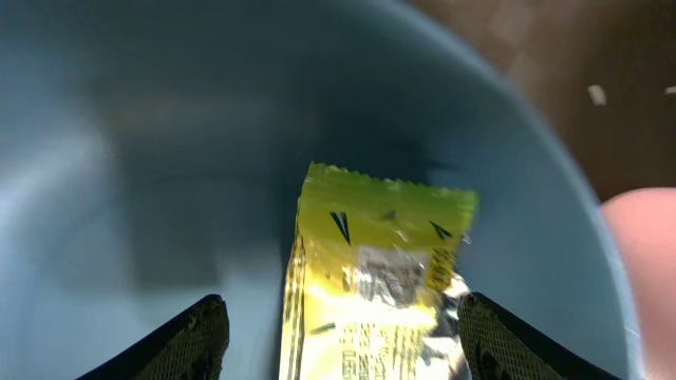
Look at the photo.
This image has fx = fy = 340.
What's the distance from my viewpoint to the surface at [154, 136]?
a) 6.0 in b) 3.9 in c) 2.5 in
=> b
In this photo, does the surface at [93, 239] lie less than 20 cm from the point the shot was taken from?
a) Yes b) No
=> a
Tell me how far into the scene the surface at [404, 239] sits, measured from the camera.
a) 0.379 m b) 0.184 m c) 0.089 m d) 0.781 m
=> c
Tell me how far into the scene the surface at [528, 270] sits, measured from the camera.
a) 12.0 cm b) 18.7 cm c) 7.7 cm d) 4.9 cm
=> a
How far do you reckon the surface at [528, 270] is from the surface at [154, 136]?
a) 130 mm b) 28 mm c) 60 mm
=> a
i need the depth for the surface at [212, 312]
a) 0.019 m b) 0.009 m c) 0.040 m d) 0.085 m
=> d
